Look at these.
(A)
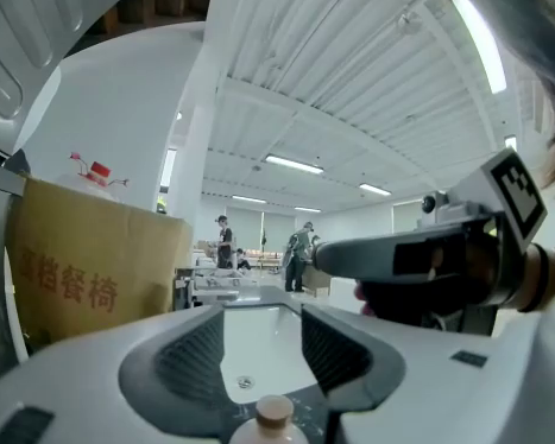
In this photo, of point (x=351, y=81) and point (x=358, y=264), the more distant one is point (x=351, y=81).
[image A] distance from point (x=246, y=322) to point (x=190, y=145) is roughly 1.81m
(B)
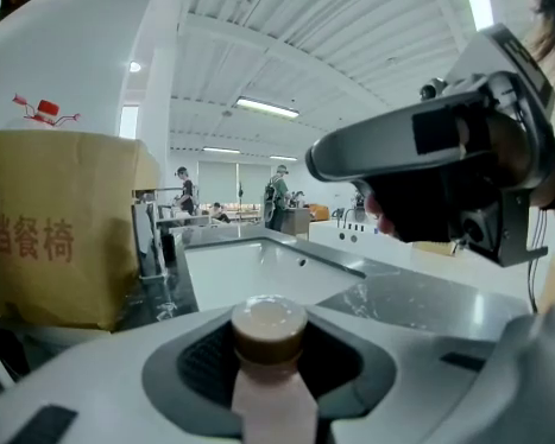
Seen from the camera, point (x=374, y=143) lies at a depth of 0.08m.
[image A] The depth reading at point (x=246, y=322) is 0.53m.
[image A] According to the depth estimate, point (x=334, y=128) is 2.23m from the camera.
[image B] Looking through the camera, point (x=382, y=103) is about 2.72m away.
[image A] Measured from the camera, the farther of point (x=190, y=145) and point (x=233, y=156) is point (x=233, y=156).
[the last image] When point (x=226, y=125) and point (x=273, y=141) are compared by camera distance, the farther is point (x=273, y=141).
